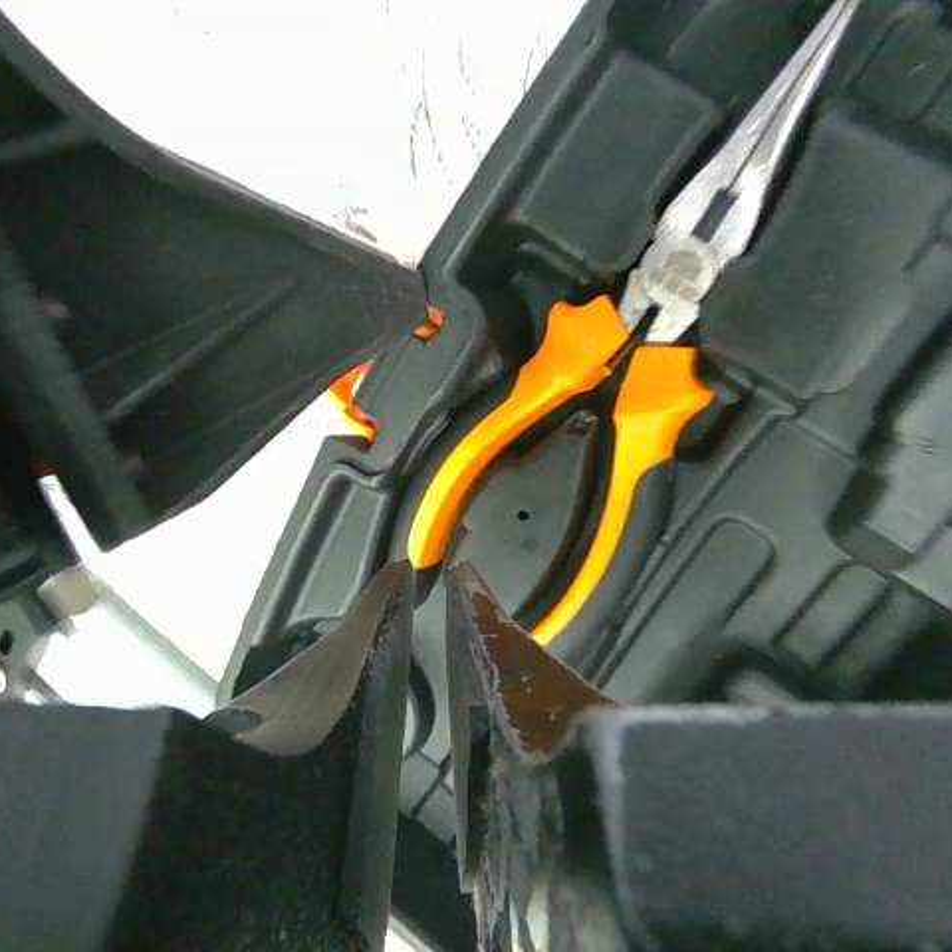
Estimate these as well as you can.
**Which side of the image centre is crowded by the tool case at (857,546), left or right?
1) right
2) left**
1

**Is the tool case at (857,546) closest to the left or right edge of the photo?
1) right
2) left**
1

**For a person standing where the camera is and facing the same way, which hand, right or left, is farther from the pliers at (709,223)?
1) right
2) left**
2

